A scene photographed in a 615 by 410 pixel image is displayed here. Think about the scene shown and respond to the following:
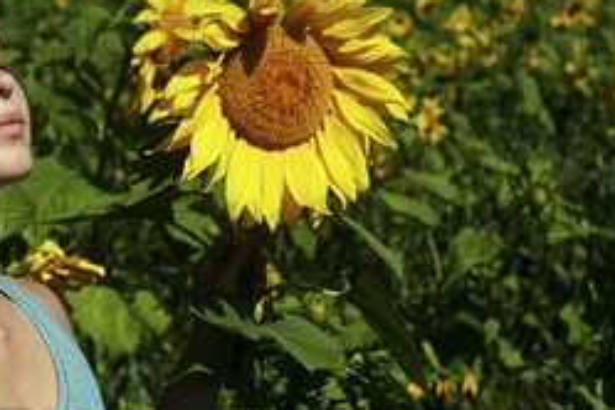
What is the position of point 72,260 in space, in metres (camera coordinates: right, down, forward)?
(-0.31, 0.07, 2.33)

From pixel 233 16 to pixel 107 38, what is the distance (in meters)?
1.41

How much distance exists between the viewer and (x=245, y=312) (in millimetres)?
1755

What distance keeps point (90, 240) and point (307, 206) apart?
2.65 feet

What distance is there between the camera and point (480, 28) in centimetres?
887

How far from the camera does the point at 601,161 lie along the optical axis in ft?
20.6

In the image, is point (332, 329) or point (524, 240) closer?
point (332, 329)

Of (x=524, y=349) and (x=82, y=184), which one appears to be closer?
(x=82, y=184)

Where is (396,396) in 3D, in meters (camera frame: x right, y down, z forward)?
(0.10, 0.21, 1.97)

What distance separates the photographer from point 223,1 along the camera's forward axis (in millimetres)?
1850

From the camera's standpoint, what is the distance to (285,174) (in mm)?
1840

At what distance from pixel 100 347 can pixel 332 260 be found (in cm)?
135

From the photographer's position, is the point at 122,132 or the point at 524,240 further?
the point at 524,240

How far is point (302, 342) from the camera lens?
1.76 m

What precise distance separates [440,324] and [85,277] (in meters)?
1.53

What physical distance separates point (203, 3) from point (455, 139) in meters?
4.31

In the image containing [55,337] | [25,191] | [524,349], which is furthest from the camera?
[524,349]

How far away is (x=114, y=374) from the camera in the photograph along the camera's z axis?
11.1 ft

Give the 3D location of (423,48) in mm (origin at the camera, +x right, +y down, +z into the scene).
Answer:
(511, -691, 7991)

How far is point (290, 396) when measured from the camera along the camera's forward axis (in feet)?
6.59

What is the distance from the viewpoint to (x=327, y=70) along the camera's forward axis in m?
1.84

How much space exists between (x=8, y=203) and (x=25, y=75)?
183cm

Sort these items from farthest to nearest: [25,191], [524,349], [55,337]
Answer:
1. [524,349]
2. [25,191]
3. [55,337]
